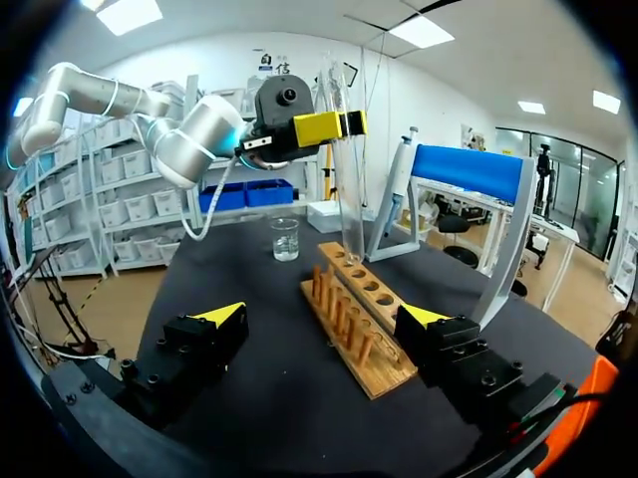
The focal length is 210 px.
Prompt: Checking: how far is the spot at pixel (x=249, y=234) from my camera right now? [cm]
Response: 62.0 cm, roughly.

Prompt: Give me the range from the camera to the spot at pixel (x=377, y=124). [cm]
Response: Maybe 254.2 cm.

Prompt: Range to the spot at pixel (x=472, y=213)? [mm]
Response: I'd say 2823 mm.

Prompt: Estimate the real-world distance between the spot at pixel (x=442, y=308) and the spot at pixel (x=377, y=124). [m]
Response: Around 2.800 m.

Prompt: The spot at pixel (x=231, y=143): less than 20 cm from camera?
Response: No.

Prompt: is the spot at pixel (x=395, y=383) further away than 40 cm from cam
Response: No.

